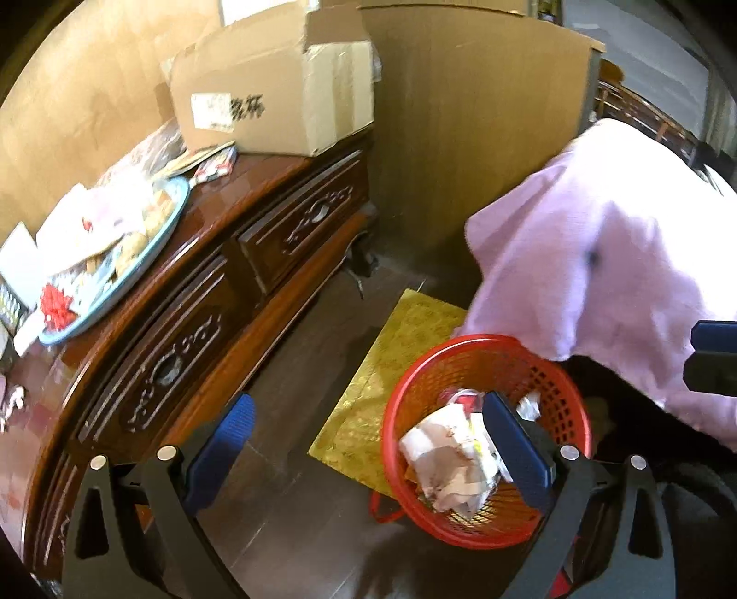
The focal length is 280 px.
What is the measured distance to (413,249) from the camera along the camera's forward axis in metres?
0.747

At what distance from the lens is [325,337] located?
69.1 cm

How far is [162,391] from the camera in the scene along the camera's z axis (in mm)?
291

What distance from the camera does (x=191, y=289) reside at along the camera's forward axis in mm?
296

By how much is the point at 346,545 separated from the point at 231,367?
1.367 ft

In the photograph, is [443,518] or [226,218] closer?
[443,518]

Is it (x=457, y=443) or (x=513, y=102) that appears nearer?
(x=457, y=443)

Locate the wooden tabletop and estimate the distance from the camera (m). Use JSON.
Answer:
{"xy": [221, 221], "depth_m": 0.296}

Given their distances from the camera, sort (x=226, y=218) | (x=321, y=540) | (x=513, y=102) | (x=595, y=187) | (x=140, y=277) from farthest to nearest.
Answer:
(x=321, y=540)
(x=513, y=102)
(x=226, y=218)
(x=140, y=277)
(x=595, y=187)

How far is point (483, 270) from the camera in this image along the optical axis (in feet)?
1.035

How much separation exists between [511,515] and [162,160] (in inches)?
34.64

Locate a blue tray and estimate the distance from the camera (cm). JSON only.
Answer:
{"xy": [152, 244], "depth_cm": 22.4}

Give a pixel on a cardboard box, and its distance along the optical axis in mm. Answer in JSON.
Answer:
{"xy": [277, 102], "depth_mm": 308}

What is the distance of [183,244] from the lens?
0.267 m

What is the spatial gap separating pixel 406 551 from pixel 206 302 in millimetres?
573

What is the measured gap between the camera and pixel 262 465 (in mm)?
515

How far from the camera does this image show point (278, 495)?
1.587 ft

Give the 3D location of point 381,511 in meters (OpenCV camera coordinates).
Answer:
(0.022, 0.392, 0.465)

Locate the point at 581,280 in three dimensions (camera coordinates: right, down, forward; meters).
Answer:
(0.180, -0.028, 0.192)

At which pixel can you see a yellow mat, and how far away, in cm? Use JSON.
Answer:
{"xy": [396, 350], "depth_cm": 47.1}

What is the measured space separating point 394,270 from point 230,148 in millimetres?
550
